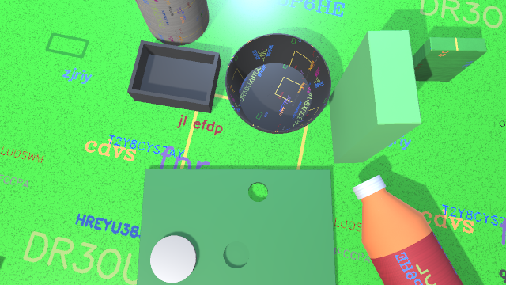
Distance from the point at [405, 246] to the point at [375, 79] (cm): 15.5
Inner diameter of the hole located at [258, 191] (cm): 2.1
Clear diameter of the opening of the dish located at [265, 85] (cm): 10.6
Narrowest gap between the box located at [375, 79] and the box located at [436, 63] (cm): 5.8
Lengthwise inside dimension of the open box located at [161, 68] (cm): 8.0
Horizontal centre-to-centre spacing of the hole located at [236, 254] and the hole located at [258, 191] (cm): 6.7
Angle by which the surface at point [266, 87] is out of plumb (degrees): 90
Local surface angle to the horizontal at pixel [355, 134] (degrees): 90
